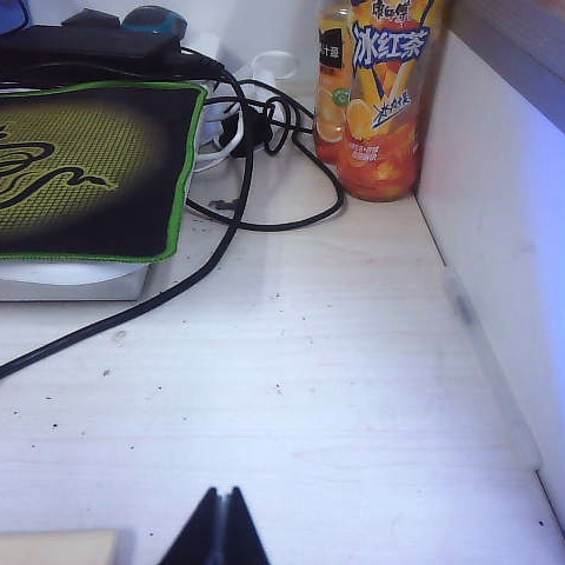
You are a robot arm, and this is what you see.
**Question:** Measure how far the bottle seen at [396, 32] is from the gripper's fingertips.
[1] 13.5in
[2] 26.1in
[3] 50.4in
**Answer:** 1

